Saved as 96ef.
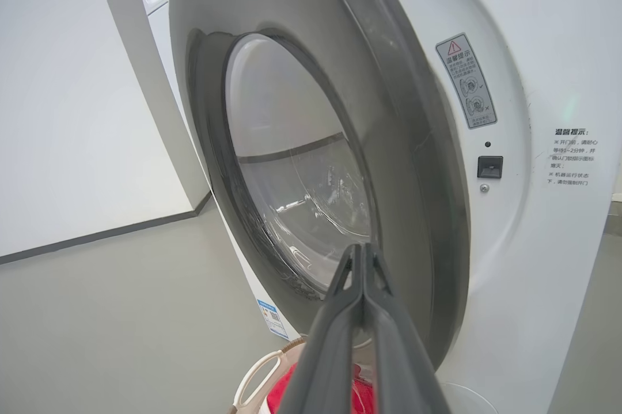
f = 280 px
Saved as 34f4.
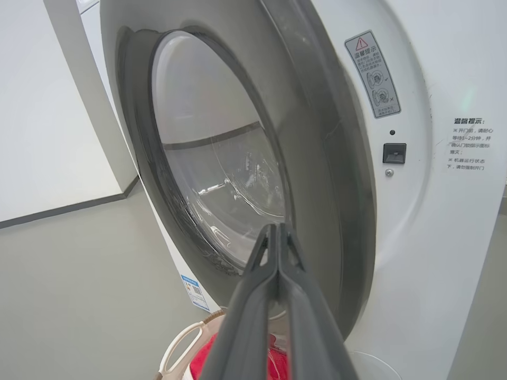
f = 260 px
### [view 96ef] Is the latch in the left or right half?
right

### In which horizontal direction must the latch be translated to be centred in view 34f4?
left

